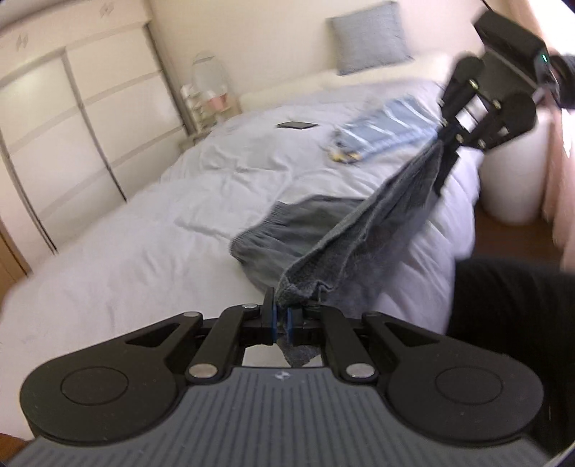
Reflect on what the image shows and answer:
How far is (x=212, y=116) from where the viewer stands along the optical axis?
249.3cm

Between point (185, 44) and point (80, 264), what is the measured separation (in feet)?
8.098

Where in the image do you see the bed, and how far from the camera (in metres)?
(144, 251), 0.720 metres

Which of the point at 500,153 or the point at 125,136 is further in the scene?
the point at 125,136

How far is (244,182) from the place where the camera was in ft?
2.980

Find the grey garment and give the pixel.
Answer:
(359,230)

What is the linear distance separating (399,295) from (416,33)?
1.623 m

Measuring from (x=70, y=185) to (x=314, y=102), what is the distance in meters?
2.265

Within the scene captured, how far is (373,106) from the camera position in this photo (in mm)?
1040

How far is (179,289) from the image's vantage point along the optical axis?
0.506 meters

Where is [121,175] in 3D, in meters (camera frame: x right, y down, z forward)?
(-1.630, -0.537, 2.338)

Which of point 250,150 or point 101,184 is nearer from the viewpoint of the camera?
point 250,150

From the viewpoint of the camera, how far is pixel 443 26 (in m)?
1.008

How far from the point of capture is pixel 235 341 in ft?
0.256

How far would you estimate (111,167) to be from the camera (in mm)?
2232

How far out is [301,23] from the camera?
1.506m

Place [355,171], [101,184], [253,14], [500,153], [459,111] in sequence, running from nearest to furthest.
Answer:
1. [459,111]
2. [355,171]
3. [500,153]
4. [253,14]
5. [101,184]

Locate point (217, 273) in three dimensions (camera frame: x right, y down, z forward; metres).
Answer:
(-0.128, 0.087, 0.511)

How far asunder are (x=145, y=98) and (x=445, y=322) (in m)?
3.046
